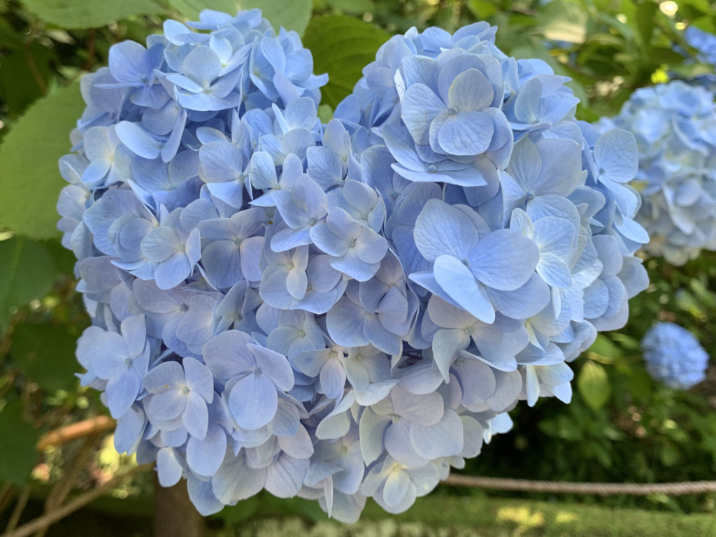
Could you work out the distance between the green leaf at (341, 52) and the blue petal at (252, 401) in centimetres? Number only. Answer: 20.6
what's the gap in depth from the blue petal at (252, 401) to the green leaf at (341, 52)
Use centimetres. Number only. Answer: 13.4
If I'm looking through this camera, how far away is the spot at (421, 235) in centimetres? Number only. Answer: 20.2
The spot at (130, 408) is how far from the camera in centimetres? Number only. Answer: 23.8
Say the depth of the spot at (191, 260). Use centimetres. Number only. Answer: 21.6
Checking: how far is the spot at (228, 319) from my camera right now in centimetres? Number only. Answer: 22.2
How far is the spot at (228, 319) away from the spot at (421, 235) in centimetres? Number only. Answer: 7.0
